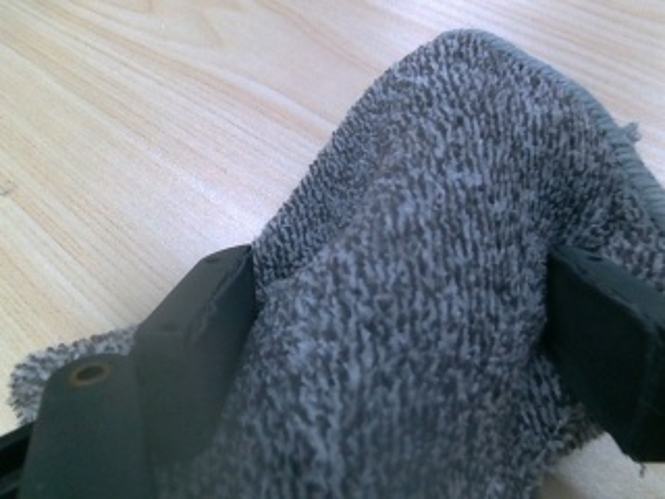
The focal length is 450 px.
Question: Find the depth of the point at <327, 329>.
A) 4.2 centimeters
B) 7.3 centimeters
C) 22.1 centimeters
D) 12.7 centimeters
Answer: B

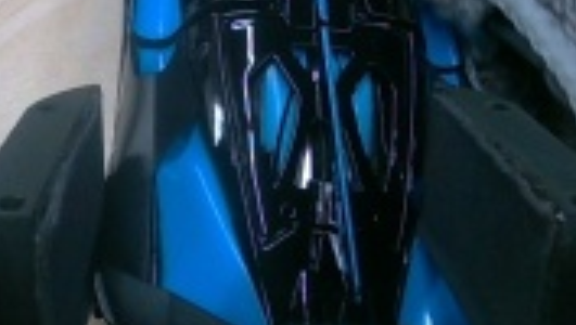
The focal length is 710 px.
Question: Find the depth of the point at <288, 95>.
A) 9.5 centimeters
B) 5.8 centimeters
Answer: A

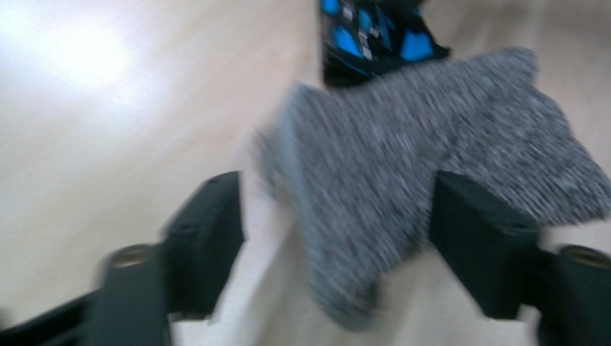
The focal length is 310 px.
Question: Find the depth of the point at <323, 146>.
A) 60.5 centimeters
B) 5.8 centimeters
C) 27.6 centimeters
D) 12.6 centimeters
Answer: D

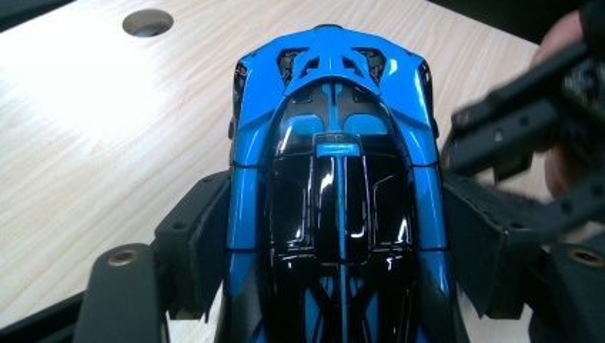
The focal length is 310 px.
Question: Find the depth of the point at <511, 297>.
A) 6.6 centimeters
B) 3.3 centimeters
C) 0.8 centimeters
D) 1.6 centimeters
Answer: A

